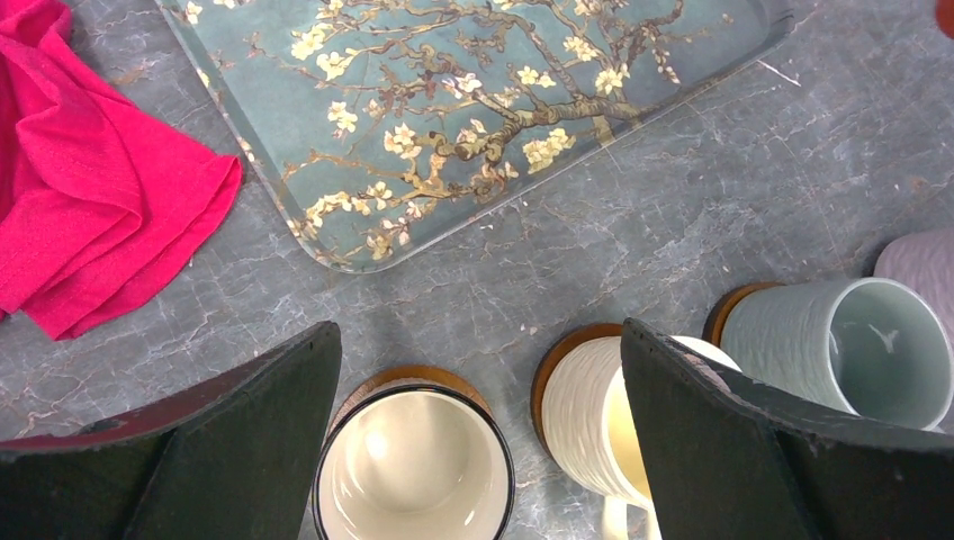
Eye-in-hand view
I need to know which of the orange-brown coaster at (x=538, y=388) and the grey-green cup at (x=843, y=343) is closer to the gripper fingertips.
orange-brown coaster

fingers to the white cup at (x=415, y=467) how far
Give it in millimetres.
184

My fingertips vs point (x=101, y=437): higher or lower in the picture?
higher

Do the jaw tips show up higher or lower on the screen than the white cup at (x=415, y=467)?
higher

